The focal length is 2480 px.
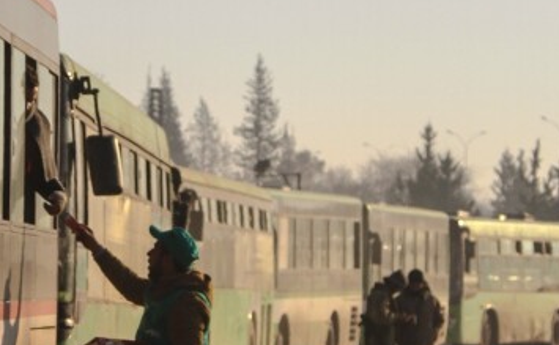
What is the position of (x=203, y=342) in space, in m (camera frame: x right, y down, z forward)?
(-0.40, 0.90, 13.11)

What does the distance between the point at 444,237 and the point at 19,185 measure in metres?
46.7

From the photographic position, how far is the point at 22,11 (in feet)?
43.1

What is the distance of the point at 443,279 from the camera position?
5871cm

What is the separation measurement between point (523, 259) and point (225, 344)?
26.5 meters

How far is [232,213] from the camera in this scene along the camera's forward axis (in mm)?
38647

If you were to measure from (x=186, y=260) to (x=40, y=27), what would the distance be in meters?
1.88

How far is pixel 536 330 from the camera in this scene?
6205 cm

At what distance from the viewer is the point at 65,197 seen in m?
13.2

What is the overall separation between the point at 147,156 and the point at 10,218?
1055cm

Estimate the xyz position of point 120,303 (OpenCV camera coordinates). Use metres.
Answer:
(-1.31, 1.08, 20.39)

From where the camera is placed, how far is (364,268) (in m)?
53.0

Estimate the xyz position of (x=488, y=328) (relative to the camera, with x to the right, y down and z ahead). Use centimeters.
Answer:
(509, 379, 6045)

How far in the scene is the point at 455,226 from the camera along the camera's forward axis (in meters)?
59.9

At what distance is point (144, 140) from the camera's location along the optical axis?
22.9 meters

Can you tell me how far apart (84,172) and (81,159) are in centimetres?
24

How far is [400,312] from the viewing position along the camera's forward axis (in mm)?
27770

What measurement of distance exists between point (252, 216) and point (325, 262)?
8.24 m
